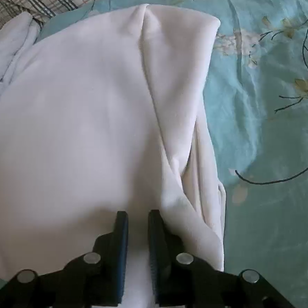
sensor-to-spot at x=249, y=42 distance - 22.2 cm
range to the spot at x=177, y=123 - 12.6 cm
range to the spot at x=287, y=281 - 8.1 cm
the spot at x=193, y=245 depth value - 9.4 cm
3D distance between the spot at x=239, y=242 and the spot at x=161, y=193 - 5.4 cm
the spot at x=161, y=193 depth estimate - 11.2 cm
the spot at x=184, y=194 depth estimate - 11.0 cm
